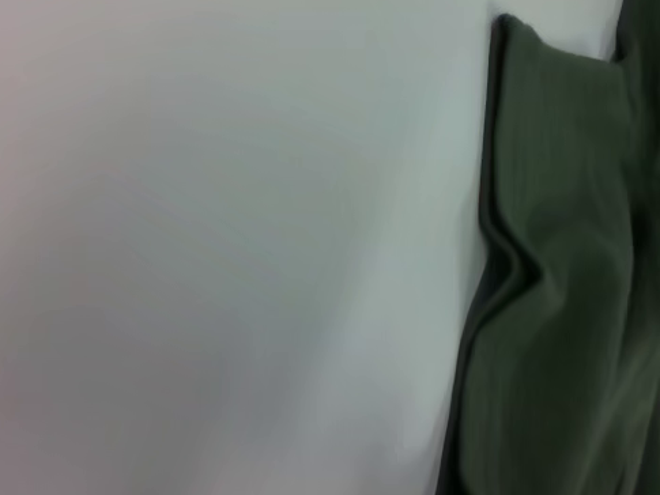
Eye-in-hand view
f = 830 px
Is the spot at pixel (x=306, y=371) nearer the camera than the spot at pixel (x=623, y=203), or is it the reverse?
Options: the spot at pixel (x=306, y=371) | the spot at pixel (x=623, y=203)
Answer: the spot at pixel (x=306, y=371)
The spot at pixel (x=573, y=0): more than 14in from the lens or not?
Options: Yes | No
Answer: No
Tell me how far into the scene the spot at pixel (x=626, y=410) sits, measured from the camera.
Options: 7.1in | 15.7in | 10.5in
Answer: 10.5in
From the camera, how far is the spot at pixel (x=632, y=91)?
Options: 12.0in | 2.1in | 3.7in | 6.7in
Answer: 12.0in
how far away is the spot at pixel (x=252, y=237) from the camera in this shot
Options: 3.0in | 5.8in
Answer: 5.8in
